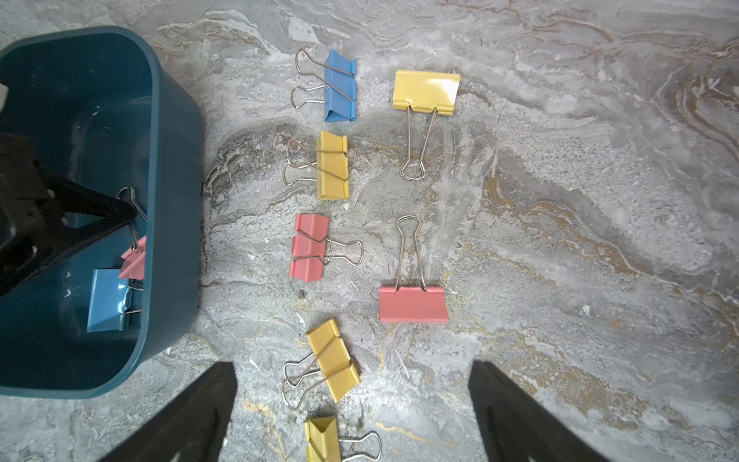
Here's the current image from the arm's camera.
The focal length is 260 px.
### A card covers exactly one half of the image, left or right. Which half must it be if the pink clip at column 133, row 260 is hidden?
left

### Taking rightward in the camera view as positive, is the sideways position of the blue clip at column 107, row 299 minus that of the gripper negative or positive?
negative

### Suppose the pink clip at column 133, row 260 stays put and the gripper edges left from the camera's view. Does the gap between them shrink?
yes

